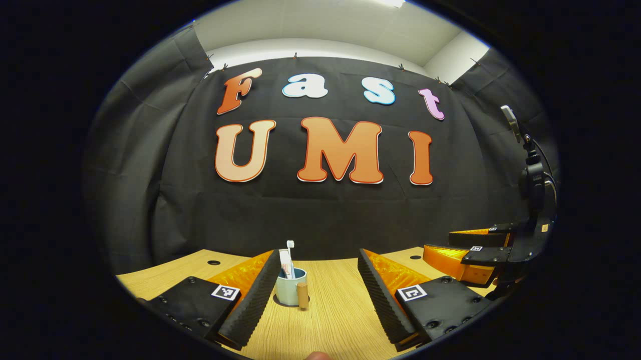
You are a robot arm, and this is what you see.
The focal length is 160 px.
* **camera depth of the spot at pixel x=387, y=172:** 71.6 cm
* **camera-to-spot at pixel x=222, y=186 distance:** 65.8 cm
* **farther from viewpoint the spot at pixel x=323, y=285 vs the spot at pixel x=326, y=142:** The spot at pixel x=326, y=142
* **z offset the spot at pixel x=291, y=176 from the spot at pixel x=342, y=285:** 25.5 cm
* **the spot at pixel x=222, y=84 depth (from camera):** 74.5 cm
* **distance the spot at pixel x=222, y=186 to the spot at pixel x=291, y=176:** 34.0 cm
